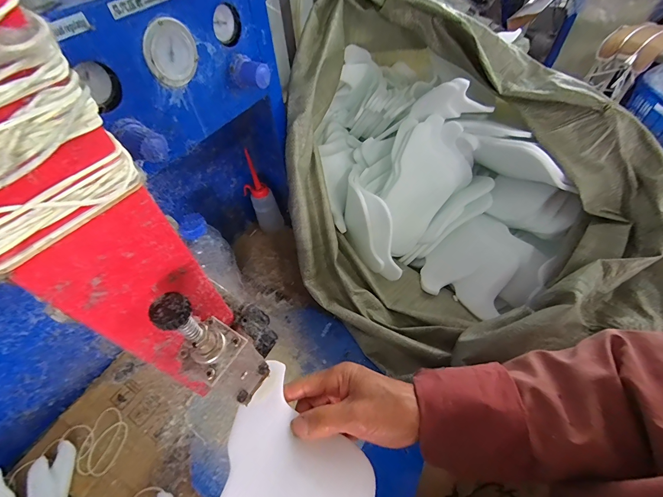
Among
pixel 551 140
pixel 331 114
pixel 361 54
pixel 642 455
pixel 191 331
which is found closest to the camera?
pixel 191 331

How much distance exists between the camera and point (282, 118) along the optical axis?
0.495m

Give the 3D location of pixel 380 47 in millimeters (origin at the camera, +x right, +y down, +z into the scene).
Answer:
(103, -423, 669)

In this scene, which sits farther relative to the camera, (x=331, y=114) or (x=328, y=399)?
(x=331, y=114)

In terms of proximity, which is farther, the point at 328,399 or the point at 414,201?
the point at 414,201

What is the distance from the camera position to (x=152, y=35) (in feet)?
0.969

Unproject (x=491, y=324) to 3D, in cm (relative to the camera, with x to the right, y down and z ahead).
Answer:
(23.4, 11.1, 46.6)

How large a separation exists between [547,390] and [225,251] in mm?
454

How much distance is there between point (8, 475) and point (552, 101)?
983 mm

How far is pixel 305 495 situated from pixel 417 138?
21.24 inches

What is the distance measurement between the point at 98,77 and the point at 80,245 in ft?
0.790

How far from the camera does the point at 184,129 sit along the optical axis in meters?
0.360

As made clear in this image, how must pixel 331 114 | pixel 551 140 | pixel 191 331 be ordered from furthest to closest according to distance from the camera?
pixel 331 114, pixel 551 140, pixel 191 331

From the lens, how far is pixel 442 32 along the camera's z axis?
569mm

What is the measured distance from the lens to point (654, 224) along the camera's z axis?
440 mm

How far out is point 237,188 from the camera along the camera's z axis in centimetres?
62.7

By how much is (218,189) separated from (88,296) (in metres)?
0.476

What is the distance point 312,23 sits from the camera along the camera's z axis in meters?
0.487

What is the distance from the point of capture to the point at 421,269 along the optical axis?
0.646m

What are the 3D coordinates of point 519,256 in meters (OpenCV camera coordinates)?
(0.338, 0.014, 0.571)

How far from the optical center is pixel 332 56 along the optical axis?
19.96 inches

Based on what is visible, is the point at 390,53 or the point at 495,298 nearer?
the point at 495,298

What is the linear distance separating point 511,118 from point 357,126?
296 millimetres
